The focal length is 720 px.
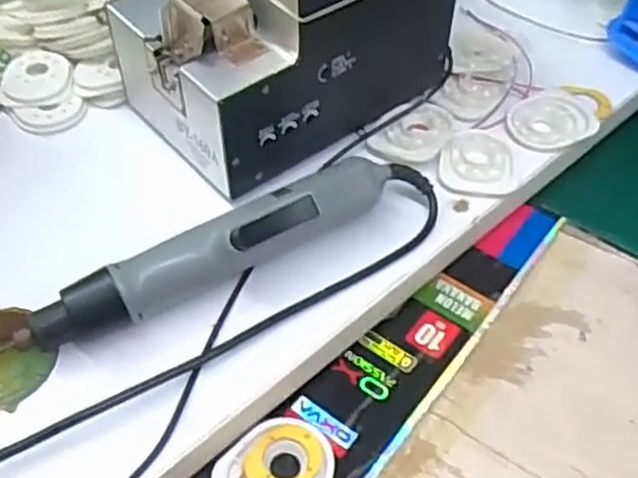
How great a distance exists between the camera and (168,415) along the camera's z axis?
13.65 inches

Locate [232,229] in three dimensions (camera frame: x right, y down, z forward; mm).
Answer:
(-45, -5, 375)

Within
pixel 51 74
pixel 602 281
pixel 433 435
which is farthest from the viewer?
pixel 51 74

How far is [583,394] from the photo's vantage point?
0.393m

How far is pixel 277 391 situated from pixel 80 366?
103mm

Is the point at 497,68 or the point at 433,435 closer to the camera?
the point at 433,435

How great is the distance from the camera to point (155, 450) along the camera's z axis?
33.6cm

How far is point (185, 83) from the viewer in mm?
403

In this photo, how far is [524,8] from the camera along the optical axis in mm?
579

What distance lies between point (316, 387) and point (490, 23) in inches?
12.97

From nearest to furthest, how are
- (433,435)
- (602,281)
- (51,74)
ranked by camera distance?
(433,435) < (602,281) < (51,74)

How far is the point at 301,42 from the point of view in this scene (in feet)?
1.286

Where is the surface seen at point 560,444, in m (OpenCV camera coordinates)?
(0.125, 0.107, 0.375)

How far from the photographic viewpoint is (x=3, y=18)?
21.40 inches

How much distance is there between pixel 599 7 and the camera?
22.64 inches

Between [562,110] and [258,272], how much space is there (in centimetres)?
24.2

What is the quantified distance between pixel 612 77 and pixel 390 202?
0.692ft

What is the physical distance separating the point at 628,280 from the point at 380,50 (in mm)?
205

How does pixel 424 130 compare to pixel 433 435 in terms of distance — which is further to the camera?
pixel 424 130

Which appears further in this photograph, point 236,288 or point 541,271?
point 541,271

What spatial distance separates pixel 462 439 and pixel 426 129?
20.3cm

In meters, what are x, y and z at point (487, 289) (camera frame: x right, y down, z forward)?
(0.101, 0.030, 0.436)

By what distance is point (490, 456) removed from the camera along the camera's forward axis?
370 millimetres
